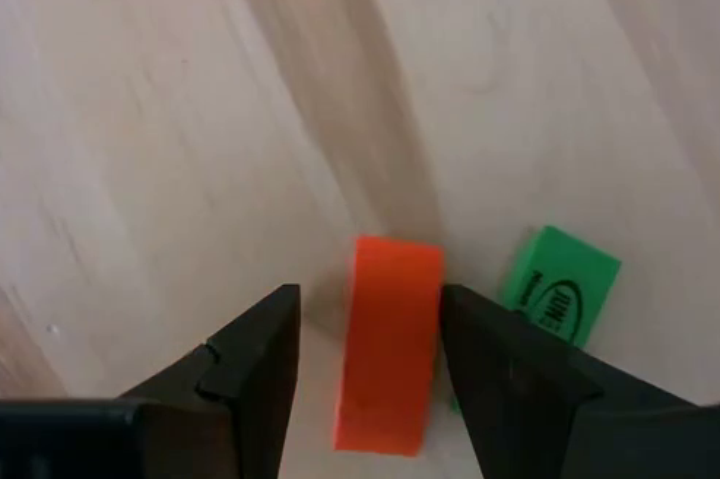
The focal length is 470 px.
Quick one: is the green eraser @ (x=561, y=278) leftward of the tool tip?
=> Nope
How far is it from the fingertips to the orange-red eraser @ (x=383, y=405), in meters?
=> 0.021
